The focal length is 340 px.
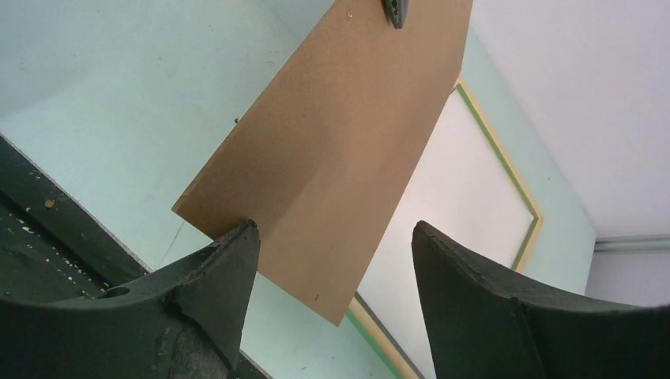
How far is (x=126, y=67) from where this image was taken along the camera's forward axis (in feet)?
1.060

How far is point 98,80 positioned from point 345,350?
0.375 metres

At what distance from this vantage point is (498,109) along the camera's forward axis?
0.687 metres

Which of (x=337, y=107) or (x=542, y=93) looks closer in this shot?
(x=337, y=107)

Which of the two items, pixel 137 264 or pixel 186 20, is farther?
pixel 186 20

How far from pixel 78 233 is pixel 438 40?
34.5 centimetres

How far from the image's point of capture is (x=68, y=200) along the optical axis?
0.919 feet

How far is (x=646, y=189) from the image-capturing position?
2.332ft

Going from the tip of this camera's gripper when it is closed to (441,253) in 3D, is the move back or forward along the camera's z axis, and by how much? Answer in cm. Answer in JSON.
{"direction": "back", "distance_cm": 4.1}

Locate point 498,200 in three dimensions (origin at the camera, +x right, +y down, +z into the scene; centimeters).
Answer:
(29.0, 1.9, 61.5)

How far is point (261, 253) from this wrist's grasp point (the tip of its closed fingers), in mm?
41

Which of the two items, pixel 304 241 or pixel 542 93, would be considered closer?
pixel 304 241

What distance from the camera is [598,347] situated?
0.158ft

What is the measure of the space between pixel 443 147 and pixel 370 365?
0.345 meters

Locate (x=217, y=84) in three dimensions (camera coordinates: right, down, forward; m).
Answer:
(-0.131, -0.114, 0.370)

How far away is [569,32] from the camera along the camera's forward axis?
606mm

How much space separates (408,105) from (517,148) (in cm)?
52.5

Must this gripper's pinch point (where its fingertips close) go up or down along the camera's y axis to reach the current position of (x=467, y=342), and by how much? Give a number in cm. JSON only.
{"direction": "down", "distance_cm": 2.2}

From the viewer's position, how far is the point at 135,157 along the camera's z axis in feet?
1.025

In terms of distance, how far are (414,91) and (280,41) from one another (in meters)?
0.227

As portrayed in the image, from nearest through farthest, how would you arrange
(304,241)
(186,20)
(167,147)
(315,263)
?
1. (304,241)
2. (315,263)
3. (167,147)
4. (186,20)

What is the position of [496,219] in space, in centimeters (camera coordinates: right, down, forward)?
(28.0, 5.2, 59.9)

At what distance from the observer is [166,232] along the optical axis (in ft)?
1.032

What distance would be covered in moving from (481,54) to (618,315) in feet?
2.497

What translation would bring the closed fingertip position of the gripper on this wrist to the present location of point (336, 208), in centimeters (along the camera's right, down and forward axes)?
(0.0, -0.5, 7.1)

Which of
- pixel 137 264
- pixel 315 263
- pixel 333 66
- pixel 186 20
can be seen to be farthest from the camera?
pixel 186 20

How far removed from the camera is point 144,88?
32.9cm
